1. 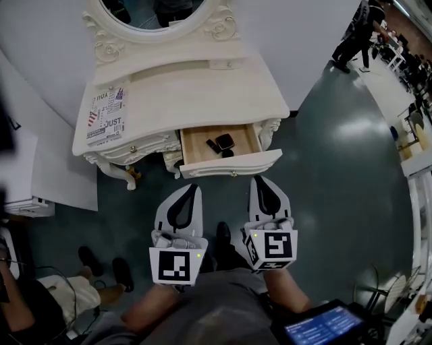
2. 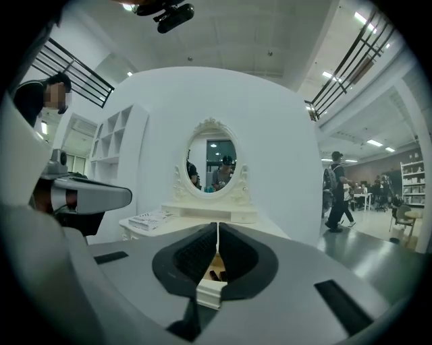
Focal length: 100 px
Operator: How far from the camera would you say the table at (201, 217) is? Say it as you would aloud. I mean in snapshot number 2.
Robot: seventy-four centimetres
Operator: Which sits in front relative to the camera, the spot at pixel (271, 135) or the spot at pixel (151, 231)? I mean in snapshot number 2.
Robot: the spot at pixel (151, 231)
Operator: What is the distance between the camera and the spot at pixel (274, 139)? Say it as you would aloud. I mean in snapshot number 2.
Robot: eighty-one centimetres
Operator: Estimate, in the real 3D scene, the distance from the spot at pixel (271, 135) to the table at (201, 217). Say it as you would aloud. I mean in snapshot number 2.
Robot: ninety-one centimetres
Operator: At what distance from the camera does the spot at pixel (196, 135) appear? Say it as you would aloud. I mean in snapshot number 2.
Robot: ninety-one centimetres
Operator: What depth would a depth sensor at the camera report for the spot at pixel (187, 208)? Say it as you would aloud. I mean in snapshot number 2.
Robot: seventy-one centimetres
